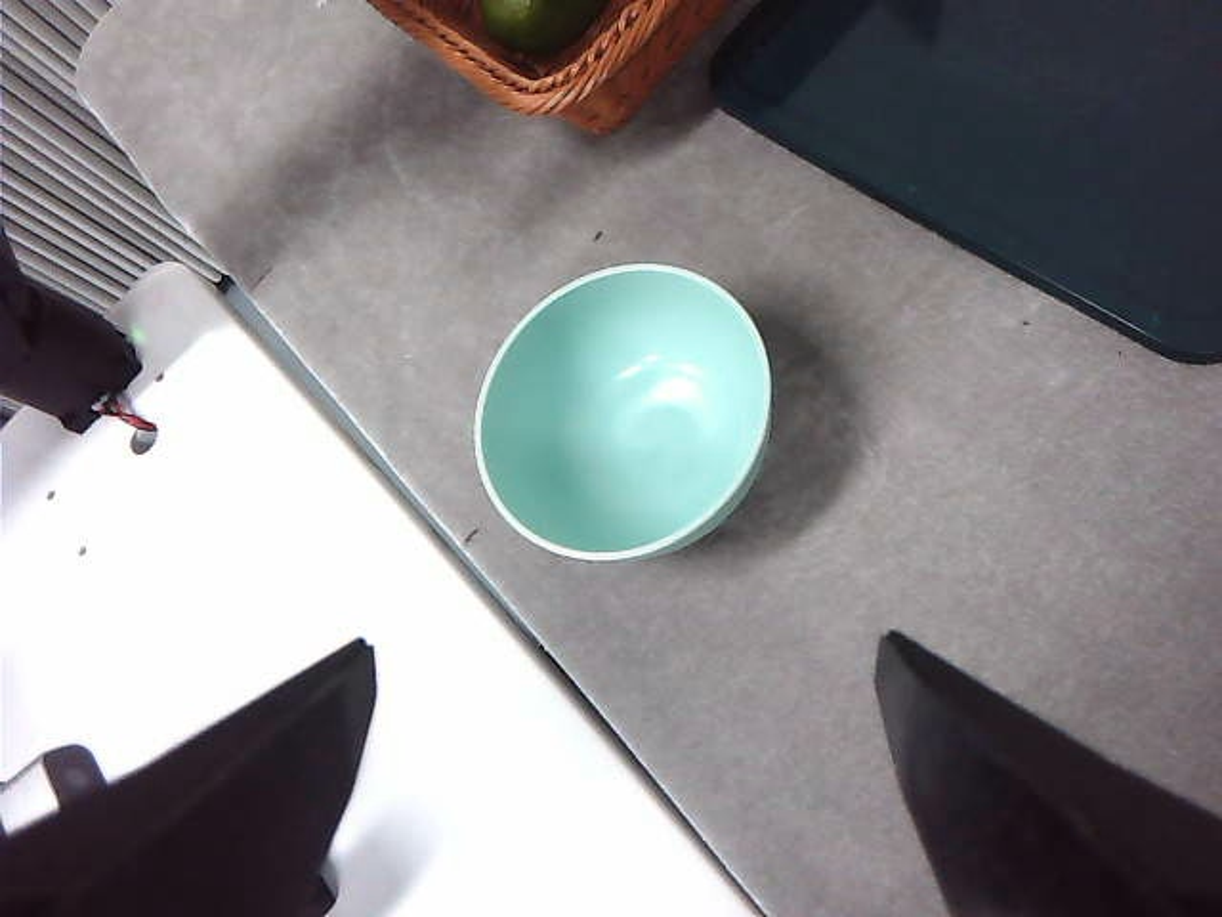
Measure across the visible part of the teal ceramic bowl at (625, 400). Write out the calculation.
True size ≈ 11.7 cm
Edges: (623, 266), (623, 558)
Size in the image = 558 - 266 = 292 px
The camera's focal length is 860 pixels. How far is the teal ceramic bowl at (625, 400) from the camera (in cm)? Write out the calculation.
Distance = focal length × true size / size in the image = 860 × 11.7 / 292 = 34.5 cm
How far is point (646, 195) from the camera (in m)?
0.419
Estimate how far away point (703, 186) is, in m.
0.409
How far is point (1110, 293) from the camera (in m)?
0.322
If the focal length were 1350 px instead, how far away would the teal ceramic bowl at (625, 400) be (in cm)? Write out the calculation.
Distance = focal length × true size / size in the image = 1350 × 11.7 / 292 = 54.1 cm
